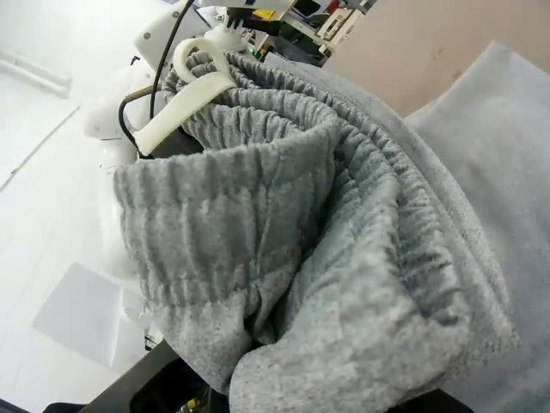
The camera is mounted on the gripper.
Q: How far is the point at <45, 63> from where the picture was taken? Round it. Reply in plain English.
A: As far as I can tell, the point at <45, 63> is 3.4 m from the camera.
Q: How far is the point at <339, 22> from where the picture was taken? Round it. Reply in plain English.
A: As far as I can tell, the point at <339, 22> is 1.7 m from the camera.
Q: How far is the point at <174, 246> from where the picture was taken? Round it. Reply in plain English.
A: As far as I can tell, the point at <174, 246> is 0.1 m from the camera.
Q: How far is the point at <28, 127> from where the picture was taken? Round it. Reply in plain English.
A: As far as I can tell, the point at <28, 127> is 2.9 m from the camera.
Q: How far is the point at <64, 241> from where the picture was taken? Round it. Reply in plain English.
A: As far as I can tell, the point at <64, 241> is 2.3 m from the camera.
